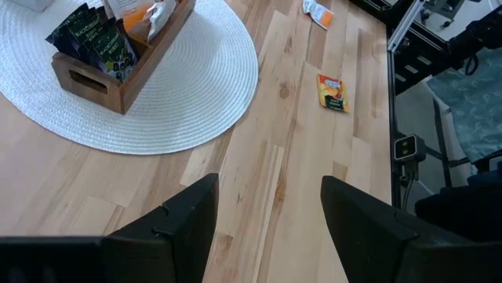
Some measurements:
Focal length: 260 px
Operator: To line the hand up with the brown wooden tray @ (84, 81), how far left or right, and how far up or down? No need to be exact.
Robot: 8 inches to the left and 1 inch up in the end effector's frame.
Operator: distance camera the brown wooden tray
No need to be exact.
Robot: It's roughly 11 inches from the lens.
